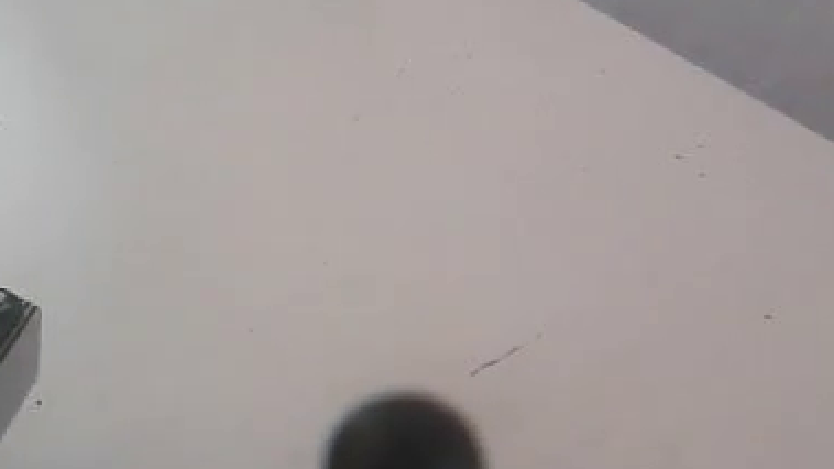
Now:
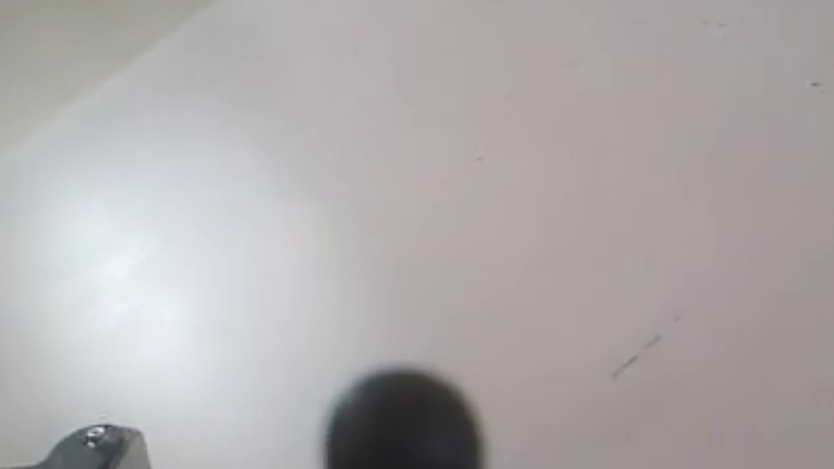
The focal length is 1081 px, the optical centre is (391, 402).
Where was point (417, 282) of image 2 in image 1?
[281, 224]
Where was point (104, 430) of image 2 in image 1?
[4, 296]
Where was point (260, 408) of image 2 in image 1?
[91, 306]
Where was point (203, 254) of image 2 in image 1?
[34, 119]
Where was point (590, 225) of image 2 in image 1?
[464, 222]
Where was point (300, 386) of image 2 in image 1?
[140, 295]
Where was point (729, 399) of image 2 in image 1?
[578, 424]
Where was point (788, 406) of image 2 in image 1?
[630, 443]
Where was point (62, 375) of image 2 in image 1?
out of view
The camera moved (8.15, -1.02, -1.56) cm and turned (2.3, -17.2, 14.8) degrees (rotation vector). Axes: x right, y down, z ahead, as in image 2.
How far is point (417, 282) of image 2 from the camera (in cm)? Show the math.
Match in image 1: (281, 224)
Lens distortion: small
With the camera's turn undone = (281, 224) rotated by (-2.3, 17.2, -14.8) degrees = (568, 259)
Disparity in x = 568 − 417 = 151 px
Pixels from centre = 568 − 391 = 177 px
Depth = (focal length × move right − pixels from centre × move ahead) / disparity = (1081 × 8.15 − 177 × (-1.56)) / 151 = (8810.15 − (-276.12)) / 151 = 9086.27 / 151 = 60.2 cm
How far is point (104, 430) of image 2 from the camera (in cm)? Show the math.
Match in image 1: (4, 296)
Lens distortion: small
With the camera's turn undone = (4, 296) rotated by (-2.3, 17.2, -14.8) degrees = (333, 400)
Disparity in x = 333 − 104 = 229 px
Pixels from centre = 333 − 391 = -58 px
Depth = (focal length × move right − pixels from centre × move ahead) / disparity = (1081 × 8.15 − (-58) × (-1.56)) / 229 = (8810.15 − 90.48) / 229 = 8719.67 / 229 = 38.1 cm
